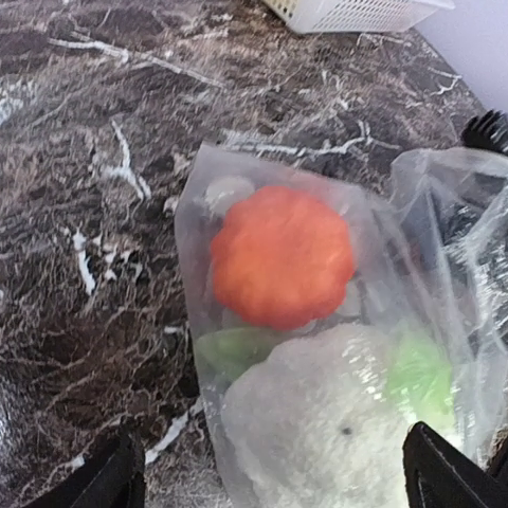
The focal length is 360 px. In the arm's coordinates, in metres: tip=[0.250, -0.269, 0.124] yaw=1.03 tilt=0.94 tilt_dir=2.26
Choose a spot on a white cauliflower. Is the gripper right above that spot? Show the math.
White cauliflower: pixel (314, 450)
Going straight down, the gripper lands at: (194, 431)
Offset right in the image ≈ 0.027 m
Offset up in the image ≈ -0.004 m
Image right, in the arm's axes = (cos(yaw), sin(yaw)) = (cos(1.03), sin(1.03)) = (0.515, 0.857)
Image up, in the arm's axes = (-sin(yaw), cos(yaw)) = (-0.857, 0.515)
Move = offset right × image right + offset up × image up = 0.027 × (0.515, 0.857) + (-0.004) × (-0.857, 0.515) = (0.017, 0.021) m
Goal = tip + move = (0.250, -0.269) + (0.017, 0.021) = (0.267, -0.248) m
Length of the move = √(0.017² + 0.021²) = 0.027 m
Lined up (within 0.02 m)? 0.027 ≥ 0.02, so no
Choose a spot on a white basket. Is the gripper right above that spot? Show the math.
White basket: pixel (305, 16)
Going straight down, the gripper lands at: (194, 431)
Offset right in the image ≈ 0.076 m
Offset up in the image ≈ 0.397 m
Image right, in the arm's axes = (cos(yaw), sin(yaw)) = (cos(1.03), sin(1.03)) = (0.515, 0.857)
Image up, in the arm's axes = (-sin(yaw), cos(yaw)) = (-0.857, 0.515)
Move = offset right × image right + offset up × image up = 0.076 × (0.515, 0.857) + 0.397 × (-0.857, 0.515) = (-0.301, 0.270) m
Goal = tip + move = (0.250, -0.269) + (-0.301, 0.270) = (-0.051, 0.001) m
Length of the move = √((-0.301)² + 0.270²) = 0.404 m
Lined up (within 0.02 m)? 0.404 ≥ 0.02, so no
